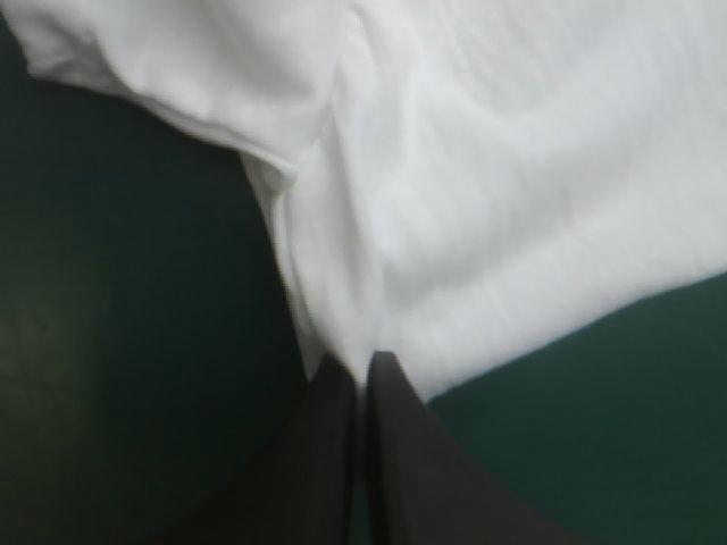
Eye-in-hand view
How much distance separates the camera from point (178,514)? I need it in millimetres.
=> The estimated depth of point (178,514) from the camera is 133 mm.
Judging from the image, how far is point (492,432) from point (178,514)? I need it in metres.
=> Going straight from point (492,432) to point (178,514) covers 0.078 m.
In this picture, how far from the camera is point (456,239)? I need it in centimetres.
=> From the viewpoint of this photo, point (456,239) is 12.8 cm away.
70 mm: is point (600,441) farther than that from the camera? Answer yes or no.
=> Yes
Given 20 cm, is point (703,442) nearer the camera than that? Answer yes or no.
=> Yes
